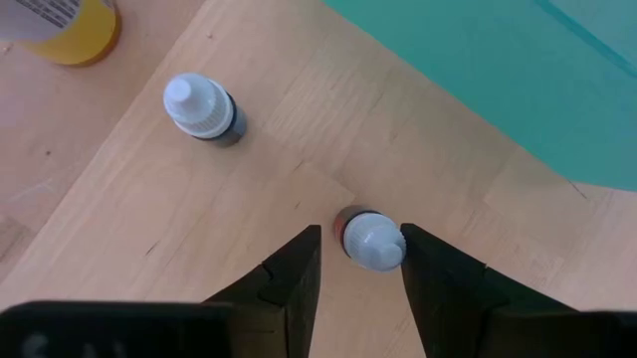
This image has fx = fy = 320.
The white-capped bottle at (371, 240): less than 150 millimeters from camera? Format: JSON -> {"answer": true}
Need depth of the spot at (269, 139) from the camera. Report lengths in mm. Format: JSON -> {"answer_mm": 129}
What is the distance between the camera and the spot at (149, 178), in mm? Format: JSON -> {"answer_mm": 124}
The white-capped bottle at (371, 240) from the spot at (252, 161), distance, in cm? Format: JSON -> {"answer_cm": 6.4}
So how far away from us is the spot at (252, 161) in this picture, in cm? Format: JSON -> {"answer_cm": 12.8}
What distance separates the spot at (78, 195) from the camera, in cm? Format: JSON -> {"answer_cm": 12.2}
